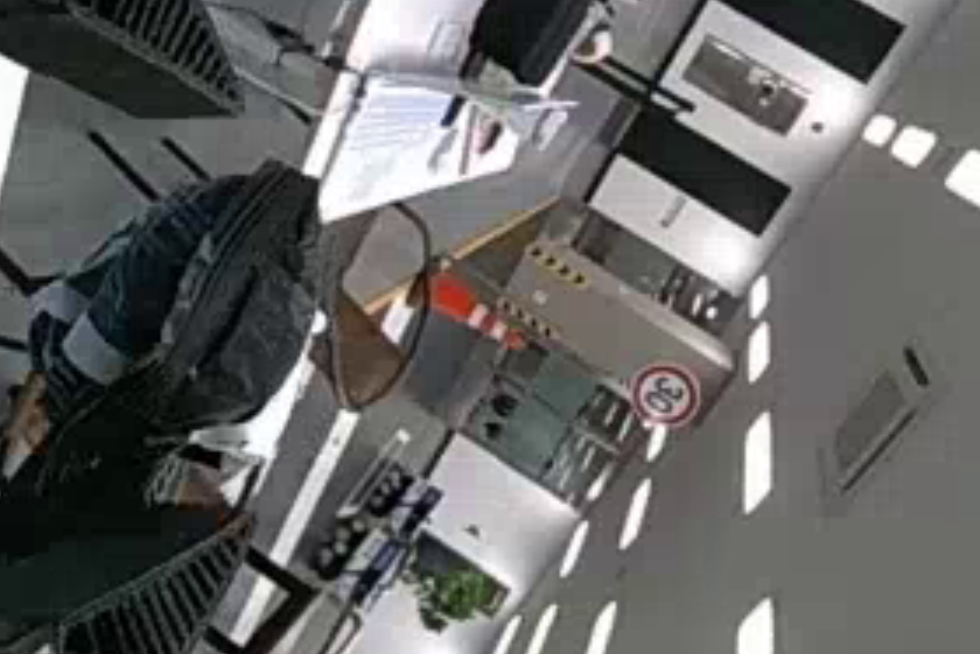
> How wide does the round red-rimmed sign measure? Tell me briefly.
The round red-rimmed sign is approximately 0.41 m in width.
